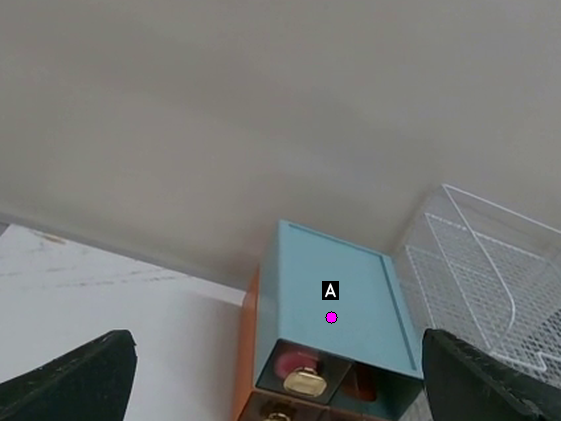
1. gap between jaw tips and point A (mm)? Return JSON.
{"answer_mm": 387}
